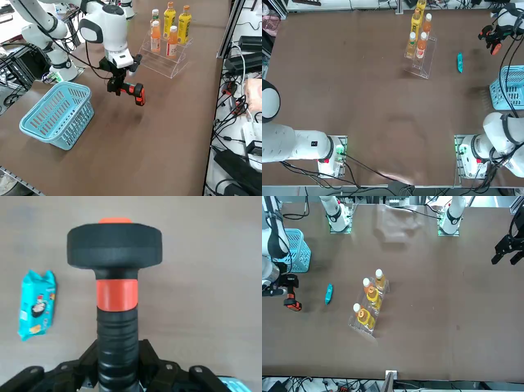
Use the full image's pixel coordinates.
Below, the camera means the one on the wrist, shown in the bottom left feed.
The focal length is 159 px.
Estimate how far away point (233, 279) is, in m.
0.336
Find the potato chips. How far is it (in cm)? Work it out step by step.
Location: (35, 304)
Opposite edges: (35, 335), (40, 274)
Size in pixels = sqrt((40 - 35)**2 + (335 - 274)**2) = 61 px
Real size ~ 11.5 cm
Depth = focal length * real size / size in pixels = 159 * 11.5 / 61 = 30.0 cm
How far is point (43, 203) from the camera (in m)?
0.282
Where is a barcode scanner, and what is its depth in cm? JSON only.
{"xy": [116, 298], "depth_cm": 9.2}
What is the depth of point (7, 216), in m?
0.283
